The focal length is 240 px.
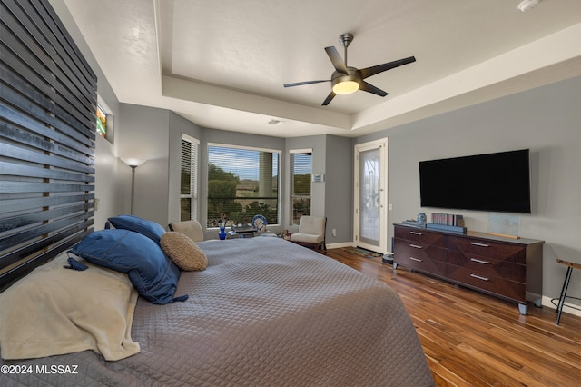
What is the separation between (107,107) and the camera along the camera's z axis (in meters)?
3.02

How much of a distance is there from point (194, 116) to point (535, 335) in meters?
5.13

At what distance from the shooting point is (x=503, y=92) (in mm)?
3117

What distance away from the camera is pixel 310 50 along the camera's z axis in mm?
2781

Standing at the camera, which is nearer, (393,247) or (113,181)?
(113,181)

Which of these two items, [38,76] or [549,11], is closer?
[38,76]

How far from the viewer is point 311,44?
8.76ft

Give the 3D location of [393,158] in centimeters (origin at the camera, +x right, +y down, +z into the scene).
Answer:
(202, -68, 477)

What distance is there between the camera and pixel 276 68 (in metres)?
3.18

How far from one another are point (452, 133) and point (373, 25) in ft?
7.68

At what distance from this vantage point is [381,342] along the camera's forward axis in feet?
4.45

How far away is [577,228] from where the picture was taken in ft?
8.73

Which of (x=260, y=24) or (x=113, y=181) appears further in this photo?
(x=113, y=181)

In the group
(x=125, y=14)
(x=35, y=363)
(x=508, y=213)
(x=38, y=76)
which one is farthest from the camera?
(x=508, y=213)

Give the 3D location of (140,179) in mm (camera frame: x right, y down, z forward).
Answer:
(-2261, -212, 3668)

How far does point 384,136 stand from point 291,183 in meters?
2.27

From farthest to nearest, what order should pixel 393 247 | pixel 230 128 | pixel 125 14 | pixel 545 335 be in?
pixel 230 128, pixel 393 247, pixel 545 335, pixel 125 14

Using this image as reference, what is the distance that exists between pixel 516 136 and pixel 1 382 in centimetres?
468

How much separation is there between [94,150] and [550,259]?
512 cm

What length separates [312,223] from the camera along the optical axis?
5.10 meters

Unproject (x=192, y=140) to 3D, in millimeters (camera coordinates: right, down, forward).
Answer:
(-1851, -1008, 4625)

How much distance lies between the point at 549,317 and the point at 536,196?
135 centimetres

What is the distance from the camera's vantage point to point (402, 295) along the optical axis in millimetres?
3055
